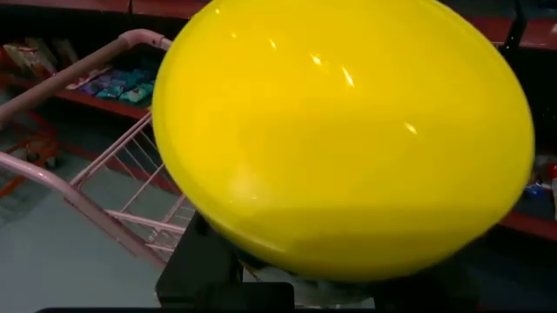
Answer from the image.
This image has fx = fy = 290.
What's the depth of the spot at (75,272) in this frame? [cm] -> 122.6 cm
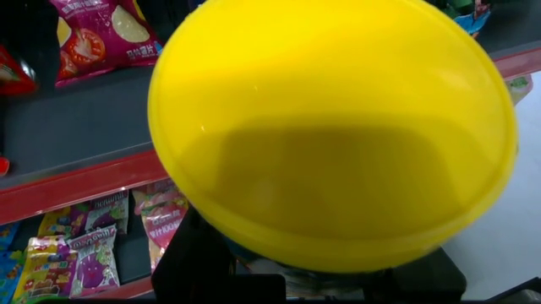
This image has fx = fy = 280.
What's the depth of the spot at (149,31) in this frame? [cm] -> 40.3 cm
